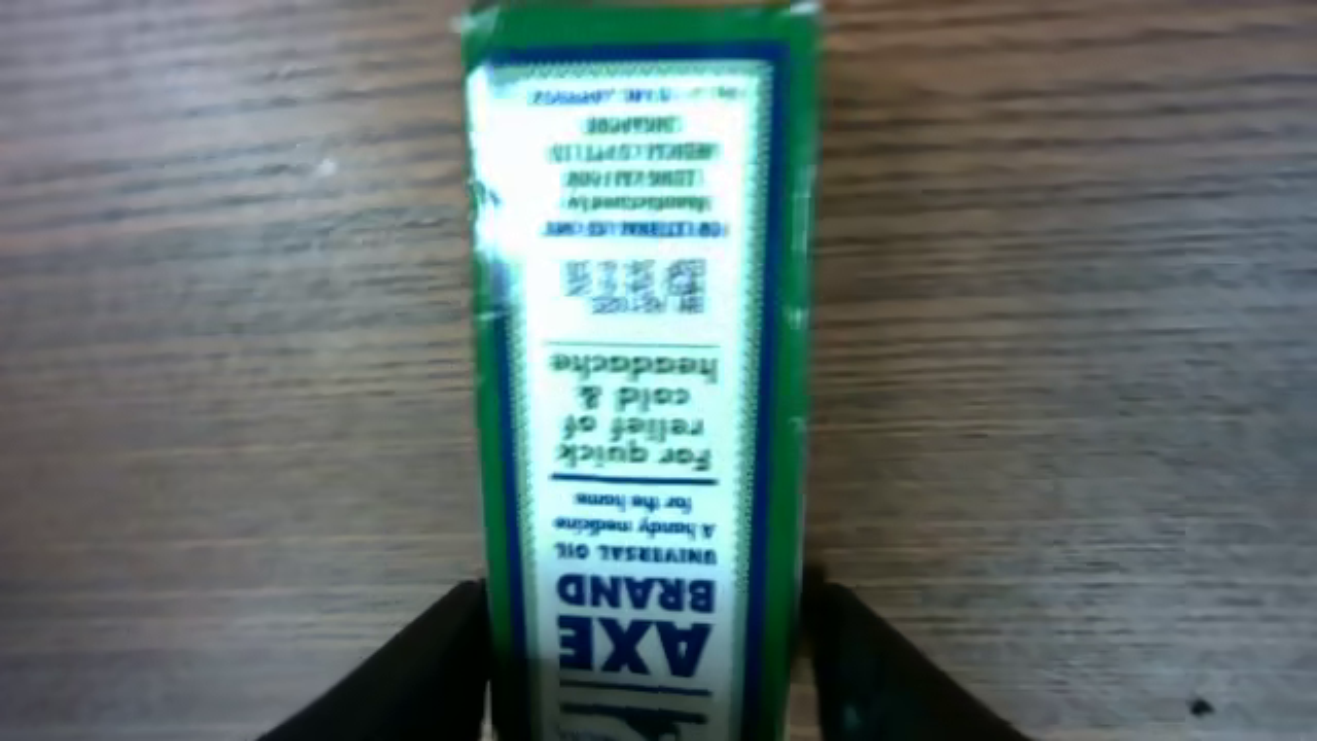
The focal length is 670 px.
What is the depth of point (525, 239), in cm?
6.4
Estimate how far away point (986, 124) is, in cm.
8.1
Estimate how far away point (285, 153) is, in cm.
8.8
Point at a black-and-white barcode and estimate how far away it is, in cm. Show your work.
Pixel: (628, 287)
Opposite edges: (562, 286), (704, 286)
Size in the image = 704 − 562 = 142 px
True size ≈ 1.4 cm
Depth = focal length × true size ÷ size in the image = 670 × 1.4 ÷ 142 = 6.6 cm
